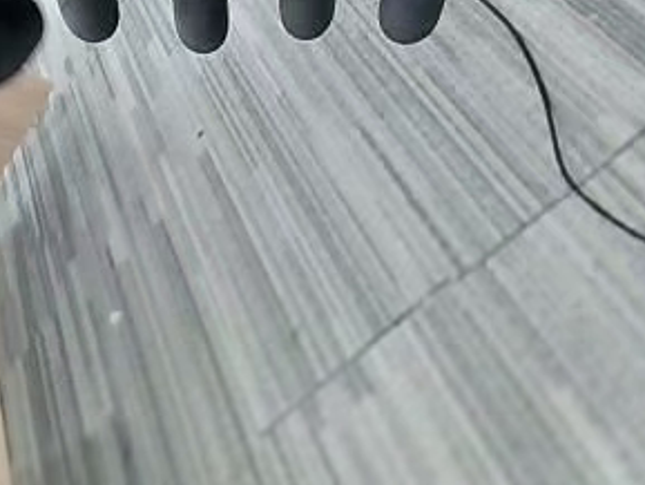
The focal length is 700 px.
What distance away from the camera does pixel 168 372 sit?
997mm

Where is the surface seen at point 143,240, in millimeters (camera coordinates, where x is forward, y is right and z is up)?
(1110, -286, 2)

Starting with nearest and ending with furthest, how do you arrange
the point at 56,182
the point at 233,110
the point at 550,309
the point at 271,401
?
the point at 550,309 < the point at 271,401 < the point at 233,110 < the point at 56,182

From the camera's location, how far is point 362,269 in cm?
84.4

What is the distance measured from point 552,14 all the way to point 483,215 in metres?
0.222

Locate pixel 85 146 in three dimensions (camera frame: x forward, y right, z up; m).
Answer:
(1.294, -0.452, 0.185)

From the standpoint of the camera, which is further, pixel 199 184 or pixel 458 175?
pixel 199 184

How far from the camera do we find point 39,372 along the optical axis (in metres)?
1.197

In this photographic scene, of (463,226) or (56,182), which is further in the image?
(56,182)

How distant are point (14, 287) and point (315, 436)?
2.592 ft

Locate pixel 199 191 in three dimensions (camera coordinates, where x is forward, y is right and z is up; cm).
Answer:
(105.5, -18.4, 7.8)

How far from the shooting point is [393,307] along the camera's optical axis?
80.9cm

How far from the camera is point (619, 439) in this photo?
655 millimetres

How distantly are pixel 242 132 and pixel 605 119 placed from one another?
19.14 inches

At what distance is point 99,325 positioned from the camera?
1.121 metres

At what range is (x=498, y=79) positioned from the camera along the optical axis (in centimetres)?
80.3

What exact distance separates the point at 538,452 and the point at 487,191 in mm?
255

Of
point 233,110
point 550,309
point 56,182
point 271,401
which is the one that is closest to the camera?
point 550,309

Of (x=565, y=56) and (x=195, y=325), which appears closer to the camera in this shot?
(x=565, y=56)

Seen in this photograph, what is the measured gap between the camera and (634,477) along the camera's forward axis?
2.107ft

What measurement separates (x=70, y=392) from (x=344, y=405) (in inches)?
21.21

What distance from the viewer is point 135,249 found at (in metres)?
1.116

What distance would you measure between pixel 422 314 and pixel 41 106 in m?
0.929
